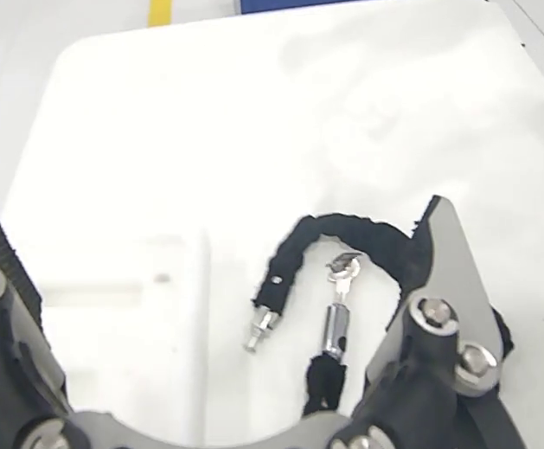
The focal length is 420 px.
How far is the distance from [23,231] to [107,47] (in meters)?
0.30

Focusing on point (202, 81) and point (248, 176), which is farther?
point (202, 81)

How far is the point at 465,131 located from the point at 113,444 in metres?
0.45

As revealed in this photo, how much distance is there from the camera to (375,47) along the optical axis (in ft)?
1.68

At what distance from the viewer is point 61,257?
33.8cm

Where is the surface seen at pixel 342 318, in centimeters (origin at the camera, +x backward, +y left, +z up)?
(-33.2, -5.2, -7.0)

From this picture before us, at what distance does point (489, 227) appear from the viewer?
381 millimetres

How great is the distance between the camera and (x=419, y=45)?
509 mm

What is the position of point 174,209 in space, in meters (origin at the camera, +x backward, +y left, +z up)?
(-0.401, 0.096, 0.014)

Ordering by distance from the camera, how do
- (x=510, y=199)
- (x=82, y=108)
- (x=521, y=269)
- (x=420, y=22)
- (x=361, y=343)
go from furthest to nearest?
(x=420, y=22)
(x=82, y=108)
(x=510, y=199)
(x=521, y=269)
(x=361, y=343)

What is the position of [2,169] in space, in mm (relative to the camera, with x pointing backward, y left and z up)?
(-1200, 857, 166)

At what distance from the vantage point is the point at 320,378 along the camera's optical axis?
0.30 metres

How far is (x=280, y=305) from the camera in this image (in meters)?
0.33

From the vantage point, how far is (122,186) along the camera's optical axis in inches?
16.37

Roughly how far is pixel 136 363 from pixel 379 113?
0.34 m

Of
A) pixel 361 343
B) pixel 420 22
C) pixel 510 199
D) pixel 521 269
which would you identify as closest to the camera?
pixel 361 343

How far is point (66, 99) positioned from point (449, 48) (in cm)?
47.8

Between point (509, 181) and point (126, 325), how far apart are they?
14.18 inches

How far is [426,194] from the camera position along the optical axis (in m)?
0.40

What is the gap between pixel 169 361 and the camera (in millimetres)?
297

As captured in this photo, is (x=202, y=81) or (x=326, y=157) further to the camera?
(x=202, y=81)

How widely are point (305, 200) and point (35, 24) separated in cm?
180.4

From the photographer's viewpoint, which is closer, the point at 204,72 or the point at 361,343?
the point at 361,343
